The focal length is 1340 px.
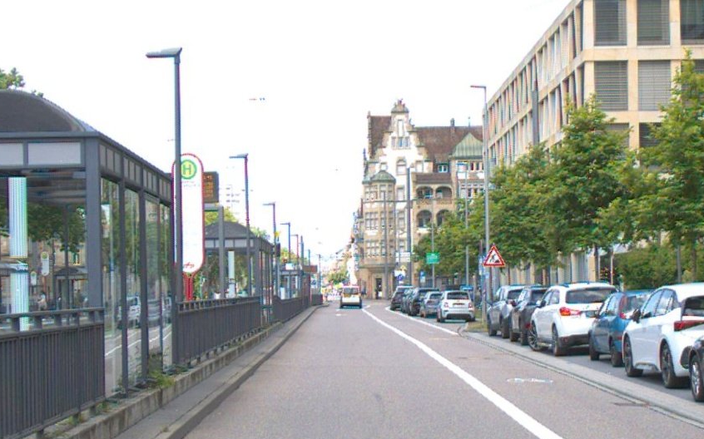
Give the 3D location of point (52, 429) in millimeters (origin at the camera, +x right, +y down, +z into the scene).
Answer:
(-2335, 1561, 10426)

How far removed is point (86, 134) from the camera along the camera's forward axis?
1309 centimetres

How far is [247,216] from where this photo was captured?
36565mm

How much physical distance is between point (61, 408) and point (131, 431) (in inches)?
105

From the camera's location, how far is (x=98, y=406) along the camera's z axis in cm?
1249

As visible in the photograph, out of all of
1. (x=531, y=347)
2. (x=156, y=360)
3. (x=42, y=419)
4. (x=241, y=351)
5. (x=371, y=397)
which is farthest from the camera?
(x=531, y=347)

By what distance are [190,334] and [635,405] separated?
656 centimetres

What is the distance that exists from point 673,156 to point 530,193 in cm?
1546

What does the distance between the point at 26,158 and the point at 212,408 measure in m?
4.75

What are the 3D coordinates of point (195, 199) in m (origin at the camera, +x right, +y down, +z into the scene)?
(-2.71, -0.31, 23.29)

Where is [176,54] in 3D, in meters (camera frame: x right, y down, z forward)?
(-2.67, -2.39, 20.63)

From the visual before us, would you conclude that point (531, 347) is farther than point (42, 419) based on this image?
Yes

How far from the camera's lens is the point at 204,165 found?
23416 millimetres

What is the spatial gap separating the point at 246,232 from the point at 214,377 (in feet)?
54.7

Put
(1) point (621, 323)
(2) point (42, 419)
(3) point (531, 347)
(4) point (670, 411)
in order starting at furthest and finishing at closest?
(3) point (531, 347) > (1) point (621, 323) > (4) point (670, 411) > (2) point (42, 419)

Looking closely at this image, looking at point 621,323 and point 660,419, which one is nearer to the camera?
point 660,419

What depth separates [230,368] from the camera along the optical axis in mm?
23856

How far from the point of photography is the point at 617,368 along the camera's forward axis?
82.8 feet

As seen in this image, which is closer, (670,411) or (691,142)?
(670,411)

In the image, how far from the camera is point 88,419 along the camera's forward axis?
11740mm

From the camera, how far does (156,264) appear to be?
665 inches

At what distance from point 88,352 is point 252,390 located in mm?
8620

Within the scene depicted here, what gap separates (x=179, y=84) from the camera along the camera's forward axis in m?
20.7
